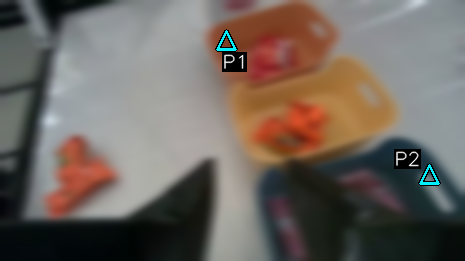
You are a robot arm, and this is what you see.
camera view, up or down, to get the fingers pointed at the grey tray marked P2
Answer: Go down.
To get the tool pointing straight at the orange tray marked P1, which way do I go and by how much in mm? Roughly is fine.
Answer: I'd say 19 millimetres to the left and 58 millimetres up.
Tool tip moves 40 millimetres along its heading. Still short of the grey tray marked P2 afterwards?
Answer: Yes.
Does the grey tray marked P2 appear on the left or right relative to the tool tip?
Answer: The answer is right.
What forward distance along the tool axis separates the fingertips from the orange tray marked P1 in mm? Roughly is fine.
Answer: Something like 269 millimetres.
